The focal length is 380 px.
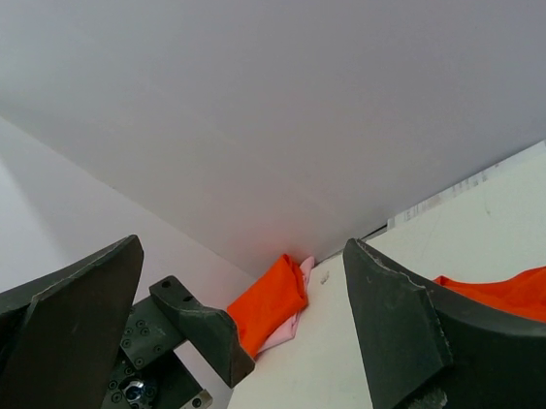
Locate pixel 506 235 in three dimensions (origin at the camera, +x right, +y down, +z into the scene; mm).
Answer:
(302, 40, 499)

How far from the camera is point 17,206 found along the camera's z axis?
0.85 metres

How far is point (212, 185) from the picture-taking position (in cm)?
87.0

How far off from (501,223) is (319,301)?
0.40m

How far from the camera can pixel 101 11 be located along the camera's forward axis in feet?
2.06

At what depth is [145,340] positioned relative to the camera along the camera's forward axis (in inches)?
10.57

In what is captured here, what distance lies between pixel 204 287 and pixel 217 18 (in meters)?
0.68

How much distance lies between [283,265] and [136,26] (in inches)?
23.48

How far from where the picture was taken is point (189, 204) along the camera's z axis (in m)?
0.95

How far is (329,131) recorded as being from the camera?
0.67m

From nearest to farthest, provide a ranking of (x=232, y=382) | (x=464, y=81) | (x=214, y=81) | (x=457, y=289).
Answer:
(x=232, y=382) → (x=457, y=289) → (x=464, y=81) → (x=214, y=81)

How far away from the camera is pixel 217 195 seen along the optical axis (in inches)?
35.12

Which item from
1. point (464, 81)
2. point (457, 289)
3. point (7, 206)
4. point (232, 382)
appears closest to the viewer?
point (232, 382)

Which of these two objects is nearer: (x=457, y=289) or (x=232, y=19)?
(x=457, y=289)

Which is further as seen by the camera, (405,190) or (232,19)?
(405,190)

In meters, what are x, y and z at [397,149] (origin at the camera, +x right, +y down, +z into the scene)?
(0.211, -0.093, 0.655)

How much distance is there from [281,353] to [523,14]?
707 mm

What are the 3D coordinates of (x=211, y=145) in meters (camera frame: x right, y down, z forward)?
(-0.126, -0.121, 0.781)

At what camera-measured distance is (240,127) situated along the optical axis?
28.45 inches

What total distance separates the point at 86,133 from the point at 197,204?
305 mm

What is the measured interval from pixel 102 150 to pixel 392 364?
925 millimetres

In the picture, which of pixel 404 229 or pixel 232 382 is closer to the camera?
pixel 232 382

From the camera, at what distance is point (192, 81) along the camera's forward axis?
2.225 feet
